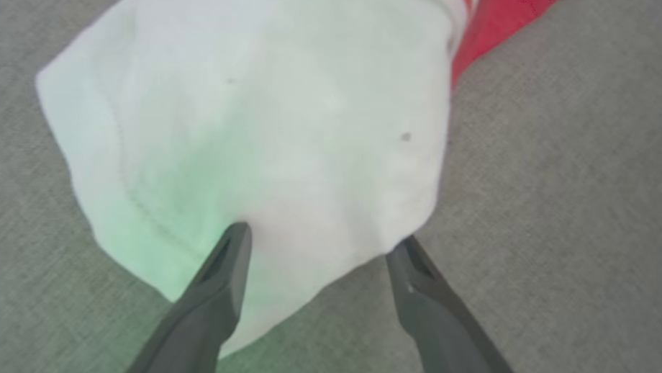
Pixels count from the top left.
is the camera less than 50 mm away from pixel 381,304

No

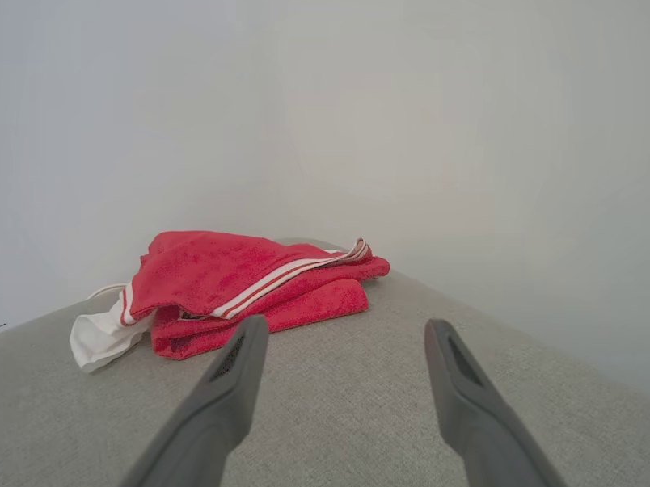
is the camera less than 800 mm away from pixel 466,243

Yes

